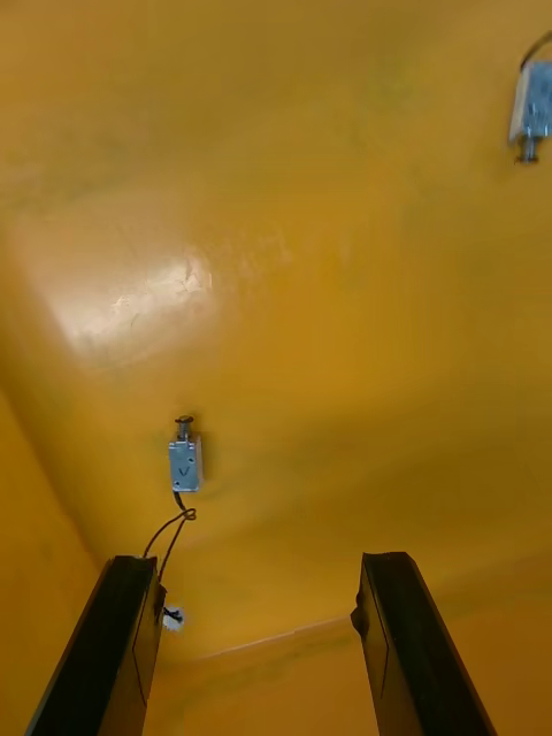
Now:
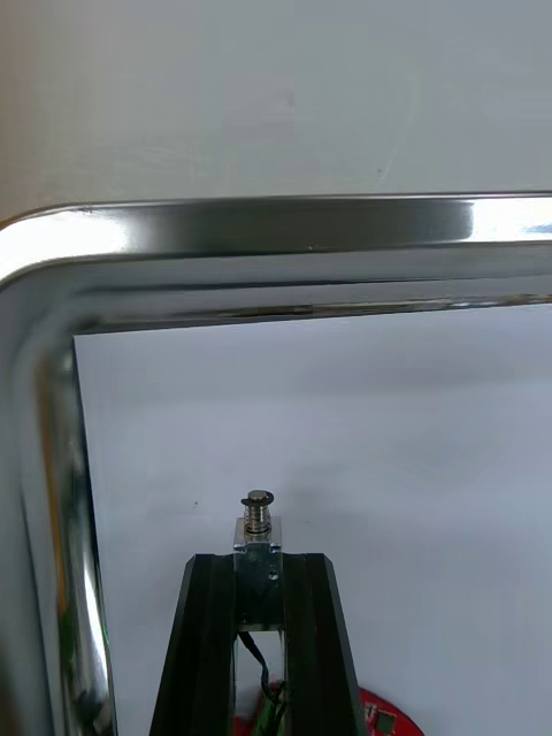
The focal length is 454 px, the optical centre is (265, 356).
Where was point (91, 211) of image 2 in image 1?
out of view
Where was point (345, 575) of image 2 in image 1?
out of view
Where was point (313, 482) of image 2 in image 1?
out of view
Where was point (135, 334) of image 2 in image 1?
out of view
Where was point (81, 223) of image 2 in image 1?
out of view
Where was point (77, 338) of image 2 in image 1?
out of view
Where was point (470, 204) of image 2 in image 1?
out of view
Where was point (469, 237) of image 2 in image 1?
out of view
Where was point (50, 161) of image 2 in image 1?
out of view
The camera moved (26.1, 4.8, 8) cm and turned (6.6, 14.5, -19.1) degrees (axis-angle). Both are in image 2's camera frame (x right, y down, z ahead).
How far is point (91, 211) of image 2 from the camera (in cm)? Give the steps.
Match in image 1: out of view, so can't triangulate
Depth: about 8.9 cm
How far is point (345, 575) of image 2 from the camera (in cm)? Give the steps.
Match in image 1: out of view, so can't triangulate
Depth: about 13.2 cm
